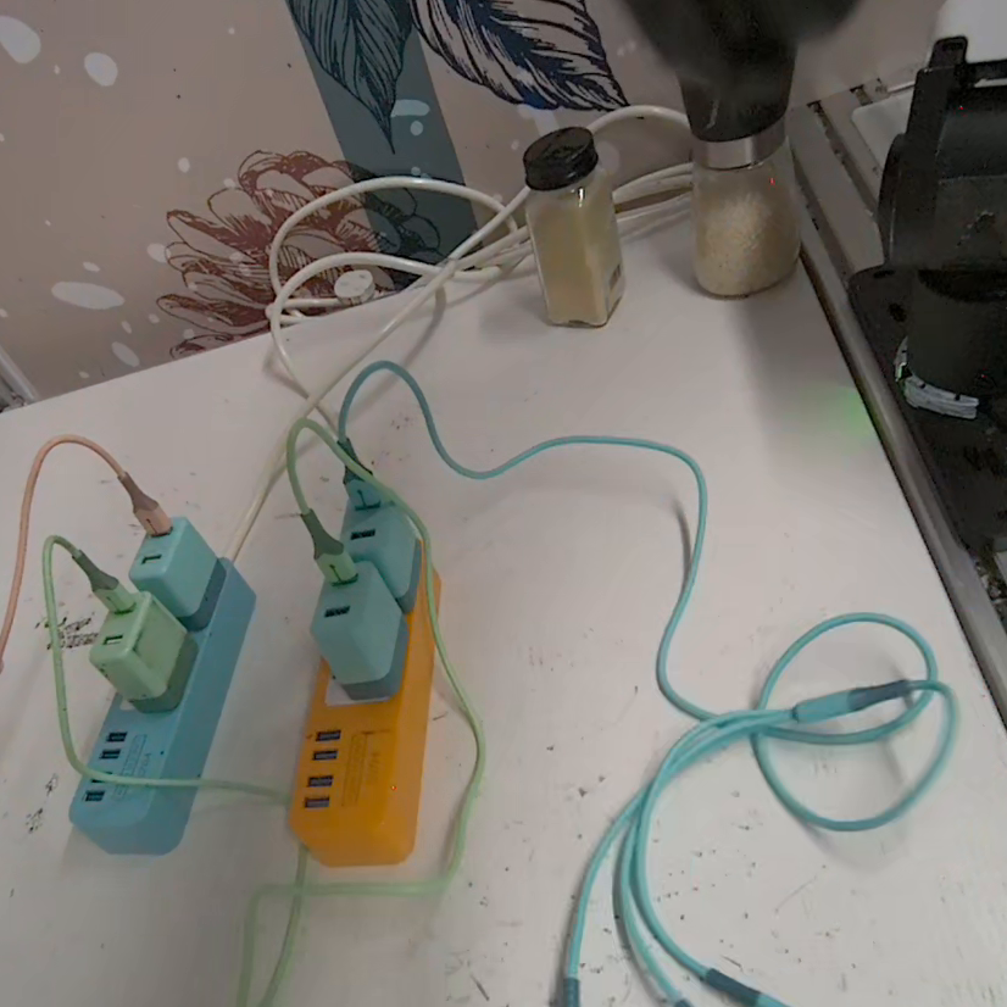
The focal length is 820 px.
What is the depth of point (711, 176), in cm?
47.5
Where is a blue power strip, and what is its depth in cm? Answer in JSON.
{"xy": [134, 817], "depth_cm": 39.5}
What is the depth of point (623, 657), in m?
0.388
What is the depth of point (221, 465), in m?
0.603
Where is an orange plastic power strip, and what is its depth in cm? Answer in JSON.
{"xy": [354, 777], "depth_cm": 36.3}
